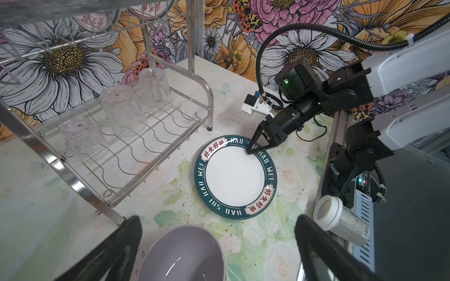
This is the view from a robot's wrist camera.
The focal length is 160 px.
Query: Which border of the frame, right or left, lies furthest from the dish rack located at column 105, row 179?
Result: right
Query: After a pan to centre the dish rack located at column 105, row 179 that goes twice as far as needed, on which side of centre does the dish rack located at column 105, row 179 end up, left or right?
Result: right
